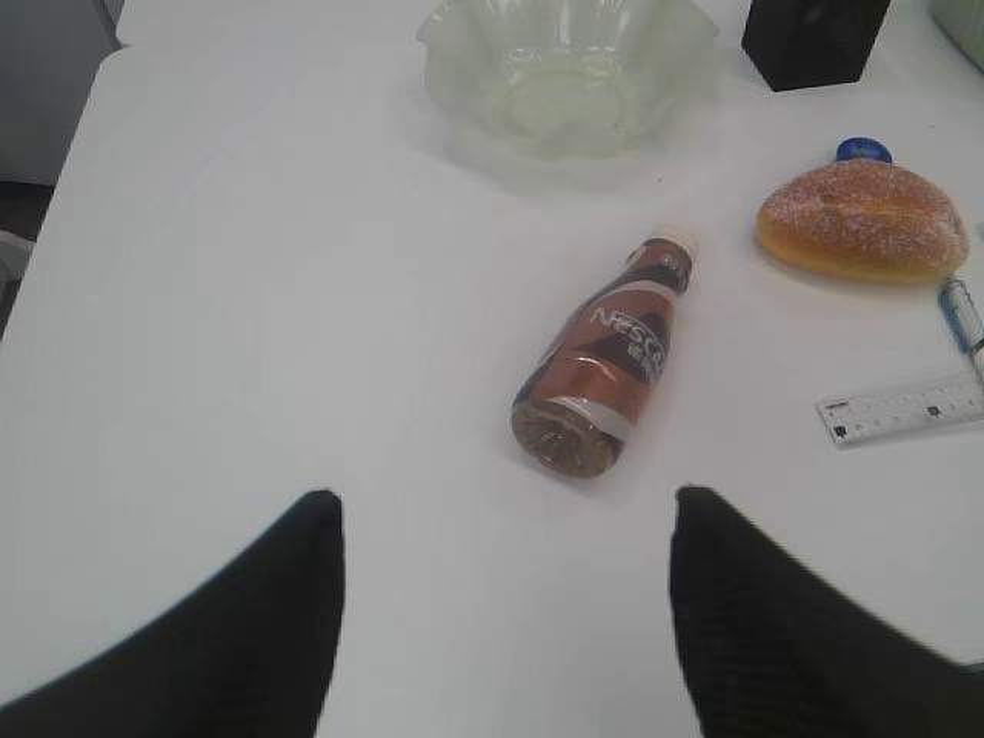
Fingertips to the ruler at x=938, y=403: how far?
A) 0.257 meters B) 0.372 meters C) 0.539 meters
B
The gripper must shift which way to line up with the brown coffee bottle at x=578, y=408, left or right?
A) left B) right
B
Left or right of the claw is the bread at x=863, y=219?
A) left B) right
B
